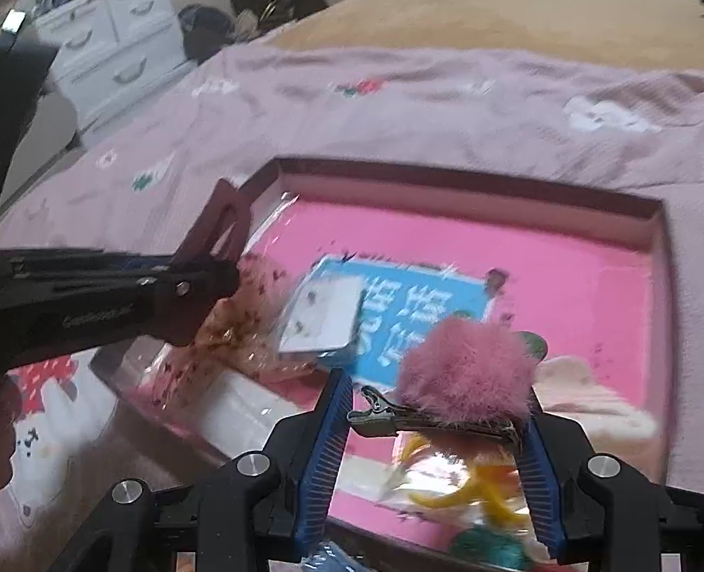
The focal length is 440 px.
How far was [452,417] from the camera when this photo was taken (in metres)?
0.10

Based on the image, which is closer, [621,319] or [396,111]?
[621,319]

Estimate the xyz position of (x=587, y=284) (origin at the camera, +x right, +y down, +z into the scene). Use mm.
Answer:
(140, 0, 234)

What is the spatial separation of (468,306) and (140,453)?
217mm

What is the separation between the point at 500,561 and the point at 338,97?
1.529ft

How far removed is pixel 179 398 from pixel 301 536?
0.590 ft

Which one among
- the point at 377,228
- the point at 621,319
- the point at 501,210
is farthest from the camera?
the point at 377,228

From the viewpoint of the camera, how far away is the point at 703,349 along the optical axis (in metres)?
0.17

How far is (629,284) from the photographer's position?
0.741 feet

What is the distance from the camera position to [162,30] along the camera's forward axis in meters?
1.29

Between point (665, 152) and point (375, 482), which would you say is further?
point (665, 152)

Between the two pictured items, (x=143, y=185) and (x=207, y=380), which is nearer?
(x=207, y=380)

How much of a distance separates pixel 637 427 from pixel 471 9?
97.7 centimetres

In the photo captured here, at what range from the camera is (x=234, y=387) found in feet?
0.71

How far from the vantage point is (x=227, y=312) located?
25.3 centimetres

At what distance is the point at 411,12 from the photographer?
875 mm

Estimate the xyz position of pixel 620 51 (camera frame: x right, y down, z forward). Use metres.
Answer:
(0.406, -0.373, 0.517)

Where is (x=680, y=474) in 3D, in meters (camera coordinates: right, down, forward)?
(0.143, 0.088, 0.141)

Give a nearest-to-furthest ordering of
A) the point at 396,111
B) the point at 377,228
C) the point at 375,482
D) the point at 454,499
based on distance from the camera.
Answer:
the point at 454,499 → the point at 375,482 → the point at 377,228 → the point at 396,111

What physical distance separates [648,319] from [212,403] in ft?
0.80

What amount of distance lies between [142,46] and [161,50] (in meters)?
0.09

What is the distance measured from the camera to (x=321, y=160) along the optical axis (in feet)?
1.10

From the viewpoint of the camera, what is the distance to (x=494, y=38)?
2.030 ft
